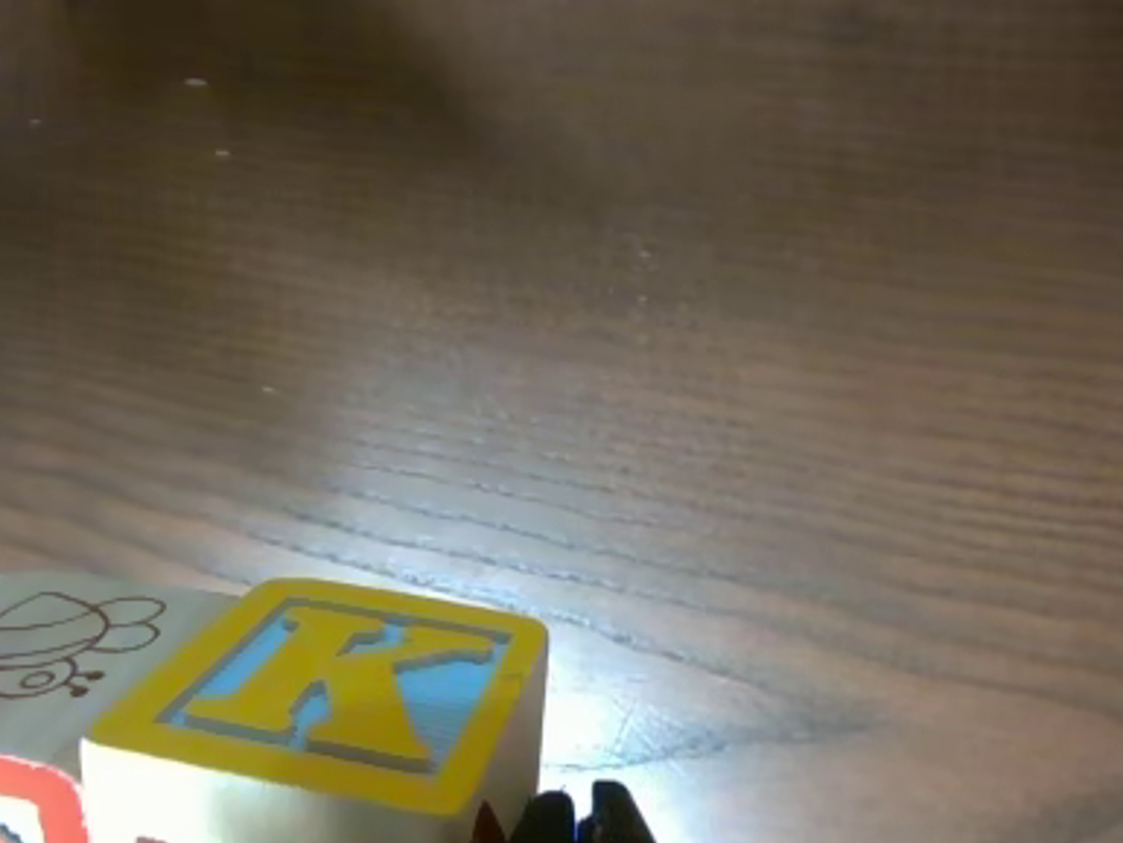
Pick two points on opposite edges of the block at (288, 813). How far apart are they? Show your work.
True size ≈ 3.7 cm
Opposite edges: (88, 813), (517, 813)
Apparent size = 517 - 88 = 429 px
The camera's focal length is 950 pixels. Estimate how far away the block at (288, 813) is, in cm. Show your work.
Distance = focal length * true size / apparent size = 950 * 3.7 / 429 = 8.2 cm
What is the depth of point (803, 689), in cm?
23.5
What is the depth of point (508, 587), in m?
0.241
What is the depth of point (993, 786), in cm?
23.2
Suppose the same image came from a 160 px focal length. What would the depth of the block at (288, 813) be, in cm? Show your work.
Distance = focal length * true size / apparent size = 160 * 3.7 / 429 = 1.4 cm
